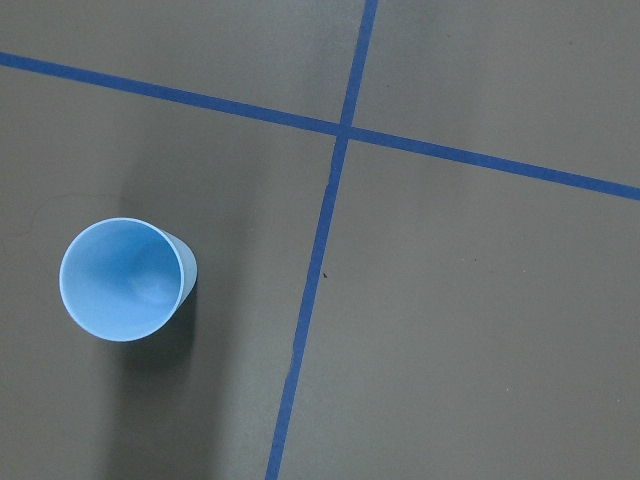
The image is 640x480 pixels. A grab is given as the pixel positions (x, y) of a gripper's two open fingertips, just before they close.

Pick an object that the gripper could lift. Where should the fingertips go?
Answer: [[121, 211], [155, 338]]

